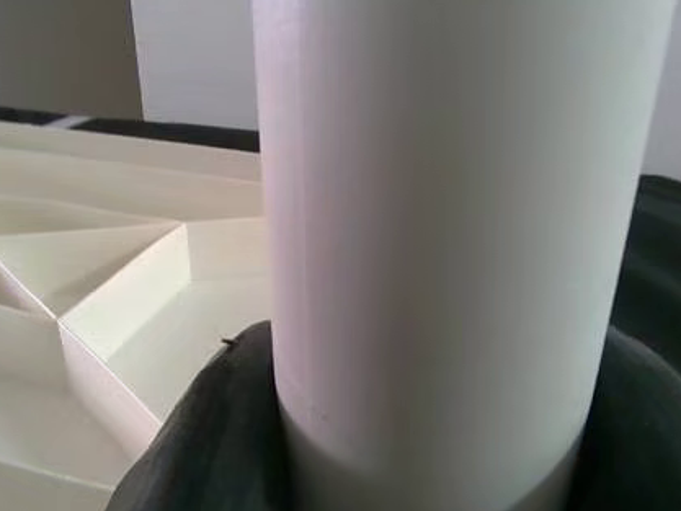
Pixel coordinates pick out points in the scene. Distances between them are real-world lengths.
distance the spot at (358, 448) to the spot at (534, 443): 1.7 centimeters.
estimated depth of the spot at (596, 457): 6.4 centimeters.
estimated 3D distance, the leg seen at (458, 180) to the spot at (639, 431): 3.1 centimeters.
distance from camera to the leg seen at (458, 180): 5.3 centimeters.
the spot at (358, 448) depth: 6.2 centimeters.
